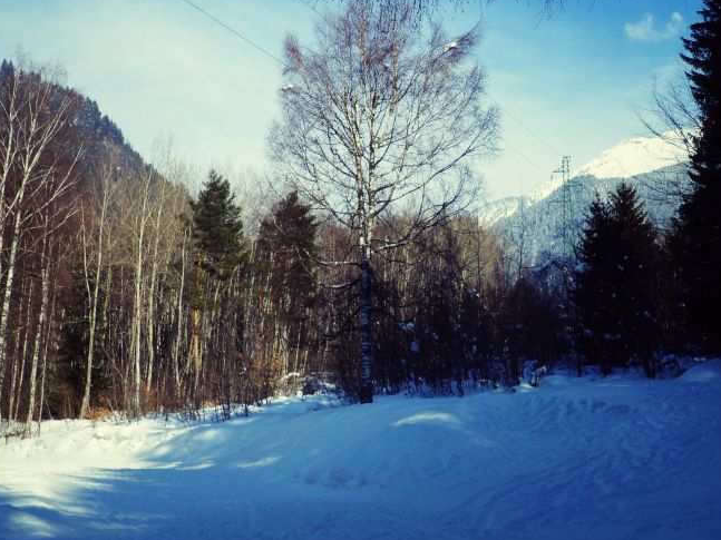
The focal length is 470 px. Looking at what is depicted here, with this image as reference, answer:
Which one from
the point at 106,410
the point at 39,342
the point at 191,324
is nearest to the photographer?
the point at 39,342

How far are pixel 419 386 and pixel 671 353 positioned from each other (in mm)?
9789

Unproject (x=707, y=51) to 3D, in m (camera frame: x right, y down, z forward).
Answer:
(10.17, -6.40, 13.53)

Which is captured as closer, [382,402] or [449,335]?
[382,402]

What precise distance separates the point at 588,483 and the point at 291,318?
1571 cm

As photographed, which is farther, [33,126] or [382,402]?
[33,126]

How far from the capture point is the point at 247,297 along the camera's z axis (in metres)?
25.3

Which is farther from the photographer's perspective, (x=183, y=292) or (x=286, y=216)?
(x=183, y=292)

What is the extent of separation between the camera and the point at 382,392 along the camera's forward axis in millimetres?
12753

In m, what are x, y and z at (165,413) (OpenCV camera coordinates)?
(-5.71, 4.22, 14.07)

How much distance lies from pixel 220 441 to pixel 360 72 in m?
8.30

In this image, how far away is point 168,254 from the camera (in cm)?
2529

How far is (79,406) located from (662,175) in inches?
1111

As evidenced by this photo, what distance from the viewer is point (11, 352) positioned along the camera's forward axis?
781 inches

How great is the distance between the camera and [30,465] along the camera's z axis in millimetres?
9792

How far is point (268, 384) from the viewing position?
1529 centimetres

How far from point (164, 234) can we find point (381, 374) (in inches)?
688

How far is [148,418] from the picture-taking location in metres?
15.0

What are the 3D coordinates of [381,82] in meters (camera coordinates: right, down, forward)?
(0.47, -4.09, 10.24)

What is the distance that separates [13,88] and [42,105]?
76 cm

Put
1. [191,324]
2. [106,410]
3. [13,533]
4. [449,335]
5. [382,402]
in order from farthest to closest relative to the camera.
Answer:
[191,324], [106,410], [449,335], [382,402], [13,533]

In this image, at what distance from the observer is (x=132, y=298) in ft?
85.7

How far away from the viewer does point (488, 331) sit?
11.6m
